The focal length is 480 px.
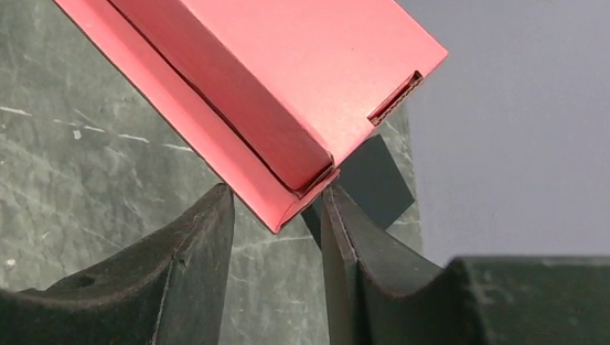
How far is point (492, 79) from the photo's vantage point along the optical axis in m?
0.621

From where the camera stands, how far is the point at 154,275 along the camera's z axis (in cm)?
7.8

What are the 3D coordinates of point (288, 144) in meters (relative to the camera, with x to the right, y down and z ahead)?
(-0.005, -0.008, 0.143)

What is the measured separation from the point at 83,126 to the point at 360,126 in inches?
13.07

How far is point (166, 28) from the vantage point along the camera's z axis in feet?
0.478

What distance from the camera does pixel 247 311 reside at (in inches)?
18.19

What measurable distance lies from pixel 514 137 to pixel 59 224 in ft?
1.649

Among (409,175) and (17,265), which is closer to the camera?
(17,265)

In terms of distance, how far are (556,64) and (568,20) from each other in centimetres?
5.4

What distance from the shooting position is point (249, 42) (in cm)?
14.1

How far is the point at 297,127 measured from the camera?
0.138 metres

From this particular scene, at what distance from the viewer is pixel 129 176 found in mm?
419

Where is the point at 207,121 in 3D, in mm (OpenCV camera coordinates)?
(-31, -16, 149)

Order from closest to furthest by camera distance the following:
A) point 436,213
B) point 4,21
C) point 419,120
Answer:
point 4,21
point 436,213
point 419,120

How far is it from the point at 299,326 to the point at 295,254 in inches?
2.84

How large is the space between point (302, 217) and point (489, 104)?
0.955ft

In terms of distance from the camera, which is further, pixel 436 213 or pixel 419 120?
pixel 419 120

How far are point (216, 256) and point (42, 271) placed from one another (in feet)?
0.993

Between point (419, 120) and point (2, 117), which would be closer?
point (2, 117)

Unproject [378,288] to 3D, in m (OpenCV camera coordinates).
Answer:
(0.010, 0.016, 0.069)

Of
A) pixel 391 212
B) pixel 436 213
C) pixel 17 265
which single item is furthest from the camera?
pixel 436 213

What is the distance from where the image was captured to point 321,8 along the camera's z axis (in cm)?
16.0

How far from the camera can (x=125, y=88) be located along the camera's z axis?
0.435 m
